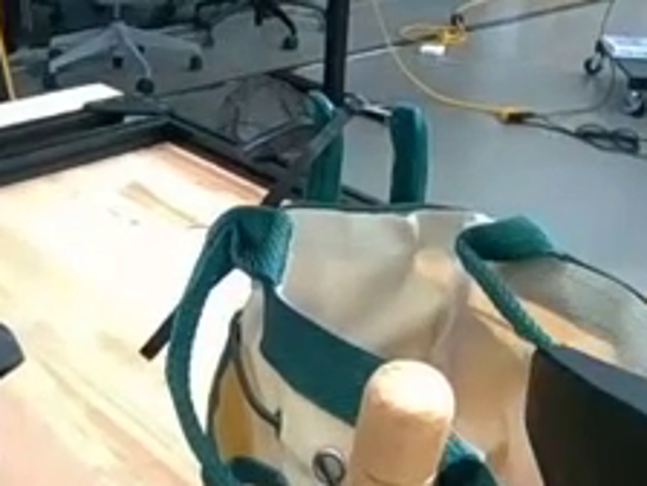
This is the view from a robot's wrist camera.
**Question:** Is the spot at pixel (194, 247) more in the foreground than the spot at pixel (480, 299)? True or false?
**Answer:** False

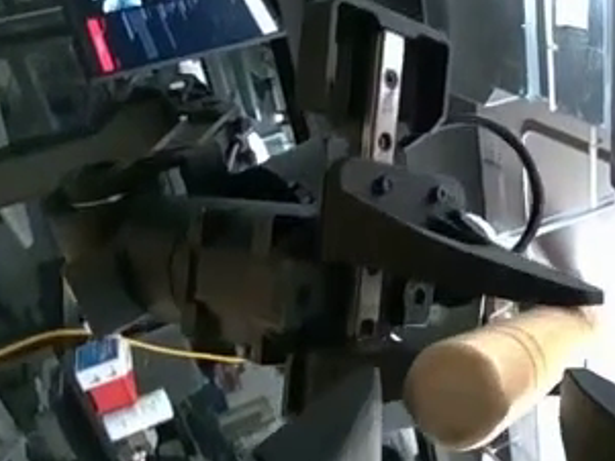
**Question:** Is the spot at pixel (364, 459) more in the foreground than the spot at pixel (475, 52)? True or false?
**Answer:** True

